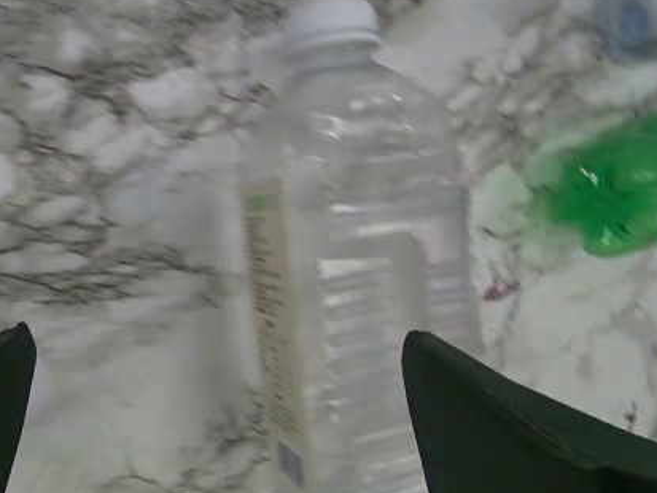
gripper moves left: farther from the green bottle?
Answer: yep
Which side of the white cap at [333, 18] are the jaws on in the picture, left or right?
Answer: left
